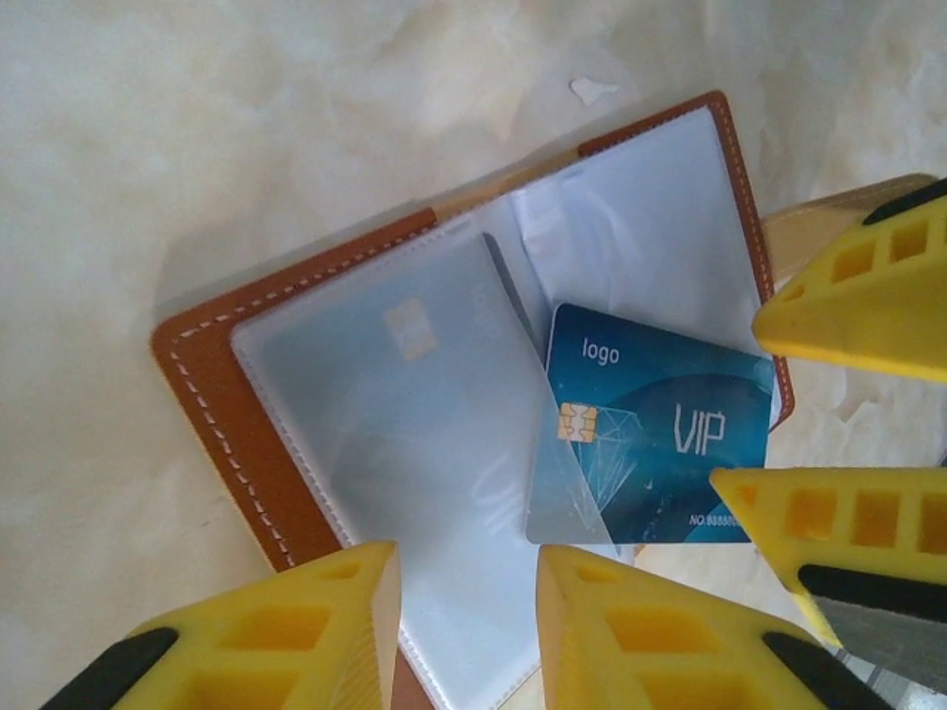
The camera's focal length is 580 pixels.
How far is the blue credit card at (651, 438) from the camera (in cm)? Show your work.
Physical span ~ 5.4 cm
Endpoints: (637, 541), (667, 332)
Span in the image = sqrt((667 - 637)**2 + (541 - 332)**2) = 211 px
Depth = focal length * physical span / span in the image = 580 * 5.4 / 211 = 14.8 cm
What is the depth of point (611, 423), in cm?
14.0
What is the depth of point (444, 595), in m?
0.119
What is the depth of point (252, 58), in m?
0.102
